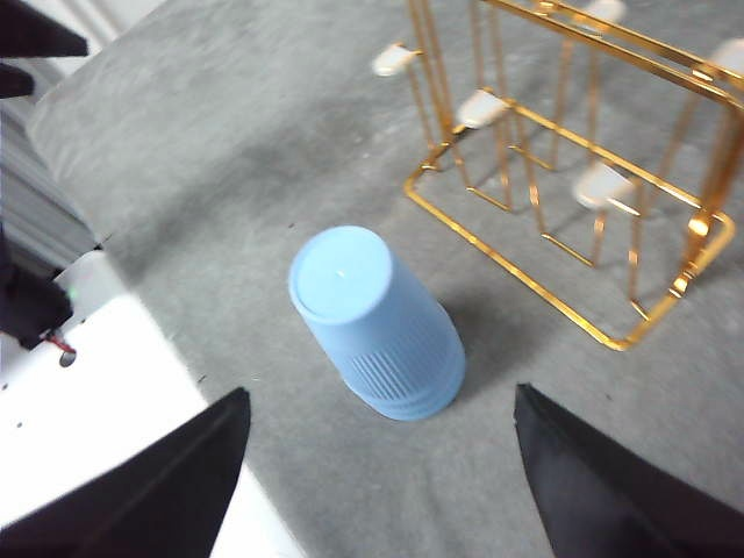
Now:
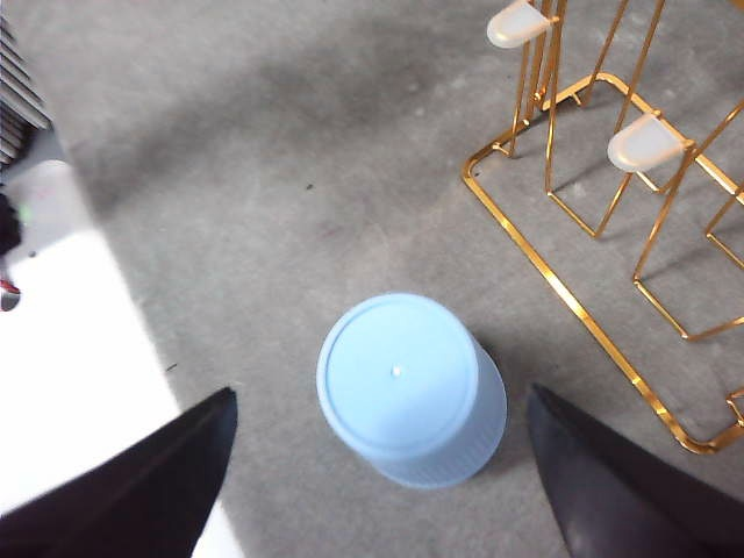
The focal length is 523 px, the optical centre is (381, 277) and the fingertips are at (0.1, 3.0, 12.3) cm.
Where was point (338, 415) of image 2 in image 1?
[313, 309]
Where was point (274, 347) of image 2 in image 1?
[280, 346]
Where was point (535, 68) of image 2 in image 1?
[434, 99]
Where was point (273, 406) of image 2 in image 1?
[285, 390]
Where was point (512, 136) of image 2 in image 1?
[436, 156]
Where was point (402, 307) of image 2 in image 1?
[343, 237]
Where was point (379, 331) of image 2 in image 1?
[330, 255]
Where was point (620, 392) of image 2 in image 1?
[549, 317]
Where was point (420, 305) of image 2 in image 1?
[355, 232]
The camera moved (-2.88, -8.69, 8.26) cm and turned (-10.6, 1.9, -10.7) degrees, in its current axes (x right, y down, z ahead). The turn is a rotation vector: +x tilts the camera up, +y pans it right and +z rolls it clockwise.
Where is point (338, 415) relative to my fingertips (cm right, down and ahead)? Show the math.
In image 1: (313, 309)
Lens distortion: small
With the camera's turn undone = (313, 309) rotated by (10.6, -1.9, 10.7) degrees = (299, 197)
Parallax in y = 197 - 415 = -218 px
Pixels from centre = 197 - 277 = -80 px
Depth = (focal length * move down - pixels from centre * move ahead) / parallax = (523 * (-8.69) - (-80) * 8.26) / (-218) = (-4544.87 - (-660.8)) / (-218) = -3884.07 / (-218) = 17.8 cm
Right of the camera = (x - centre x) * depth / focal length = (338 - 381) * 17.8 / 523 = -1.5 cm
Down from the camera = (y - centre y) * depth / focal length = (415 - 277) * 17.8 / 523 = 4.7 cm
From the fingertips = (right, down, depth) - fingertips = (-1.5, 4.7, 17.8) - (0.1, 3.0, 12.3) = (-1.6, 1.7, 5.5) cm
Between the fingers? no
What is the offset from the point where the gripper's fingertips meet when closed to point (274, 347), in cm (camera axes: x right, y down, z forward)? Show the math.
In image 1: (280, 346)
Lens distortion: small
With the camera's turn undone = (280, 346) rotated by (10.6, -1.9, 10.7) degrees = (260, 228)
Parallax in y = 228 - 347 = -119 px
Pixels from centre = 228 - 277 = -49 px
Depth = (focal length * move down - pixels from centre * move ahead) / parallax = (523 * (-8.69) - (-49) * 8.26) / (-119) = (-4544.87 - (-404.74)) / (-119) = -4140.13 / (-119) = 34.8 cm
Right of the camera = (x - centre x) * depth / focal length = (274 - 381) * 34.8 / 523 = -7.1 cm
Down from the camera = (y - centre y) * depth / focal length = (347 - 277) * 34.8 / 523 = 4.7 cm
From the fingertips = (right, down, depth) - fingertips = (-7.1, 4.7, 34.8) - (0.1, 3.0, 12.3) = (-7.2, 1.7, 22.5) cm
Between the fingers? no
